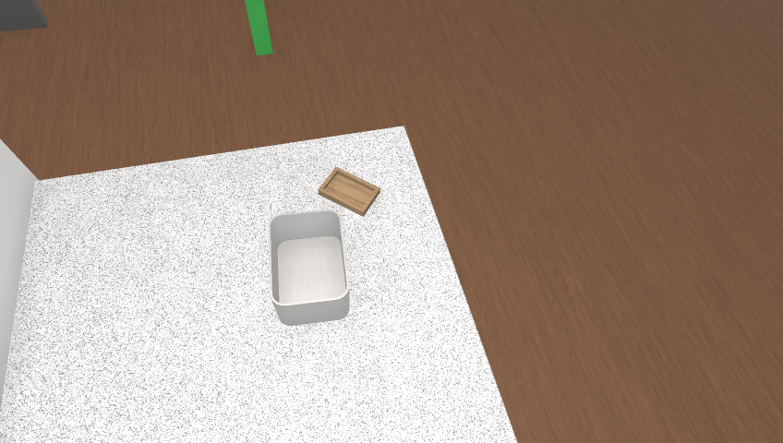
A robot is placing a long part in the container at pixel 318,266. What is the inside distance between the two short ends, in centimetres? 17.6
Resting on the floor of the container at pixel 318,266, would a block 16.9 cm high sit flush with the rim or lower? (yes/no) no
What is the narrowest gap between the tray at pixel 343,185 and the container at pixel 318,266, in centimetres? 7.0
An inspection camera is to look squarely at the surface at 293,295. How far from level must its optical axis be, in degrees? 90
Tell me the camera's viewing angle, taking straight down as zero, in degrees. 32
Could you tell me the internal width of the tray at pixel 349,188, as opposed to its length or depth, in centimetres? 5.6
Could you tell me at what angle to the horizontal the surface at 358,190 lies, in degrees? 1
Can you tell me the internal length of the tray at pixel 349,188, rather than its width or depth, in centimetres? 9.6
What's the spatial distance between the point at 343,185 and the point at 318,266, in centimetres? 19.8
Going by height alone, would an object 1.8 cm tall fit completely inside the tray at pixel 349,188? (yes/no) no
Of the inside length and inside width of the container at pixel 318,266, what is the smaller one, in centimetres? 12.6
